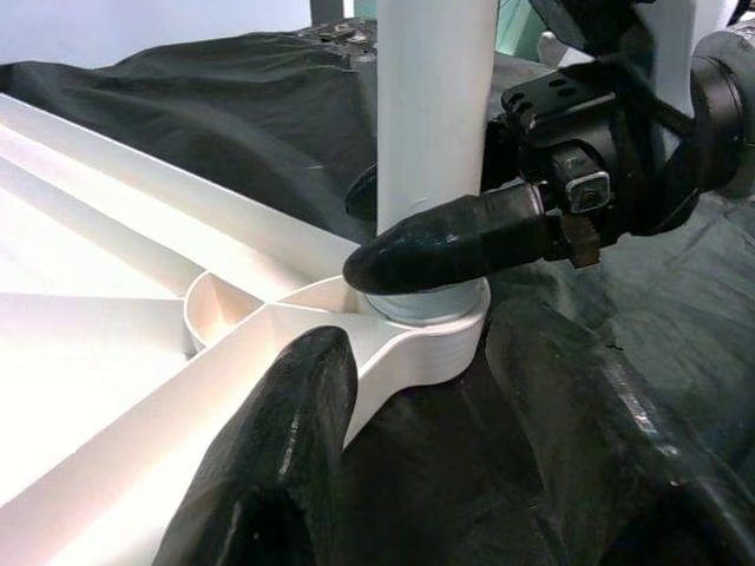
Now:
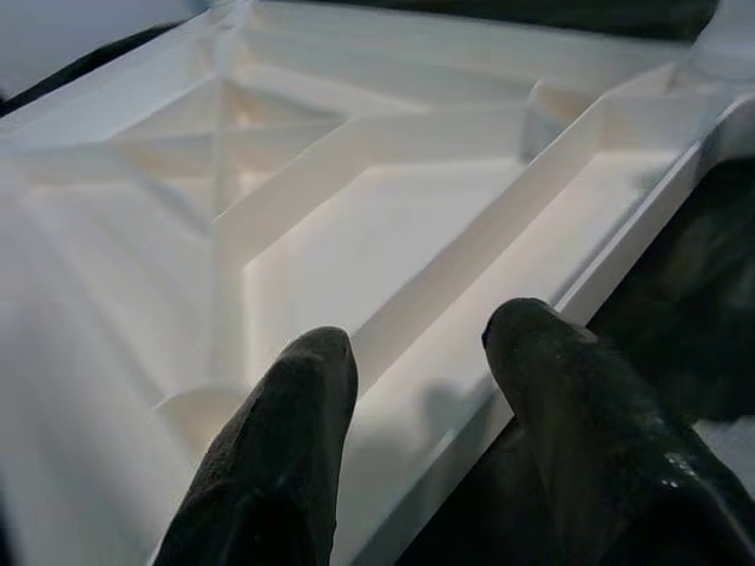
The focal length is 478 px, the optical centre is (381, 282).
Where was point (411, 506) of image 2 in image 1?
out of view
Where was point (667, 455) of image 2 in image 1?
on the gripper
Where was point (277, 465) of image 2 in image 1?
on the gripper
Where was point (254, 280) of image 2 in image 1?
out of view
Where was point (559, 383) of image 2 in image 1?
on the gripper
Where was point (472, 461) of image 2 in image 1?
out of view
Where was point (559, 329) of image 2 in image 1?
on the gripper
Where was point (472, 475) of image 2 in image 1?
out of view
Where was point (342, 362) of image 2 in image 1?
on the gripper
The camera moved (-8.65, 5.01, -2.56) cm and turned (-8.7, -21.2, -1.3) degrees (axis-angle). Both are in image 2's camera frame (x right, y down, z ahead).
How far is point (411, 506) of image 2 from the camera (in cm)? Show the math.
In image 1: out of view, so can't triangulate
Depth ≈ 12.5 cm
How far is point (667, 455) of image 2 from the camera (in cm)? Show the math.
In image 1: it moves with the camera, so can't triangulate
Depth ≈ 5.6 cm
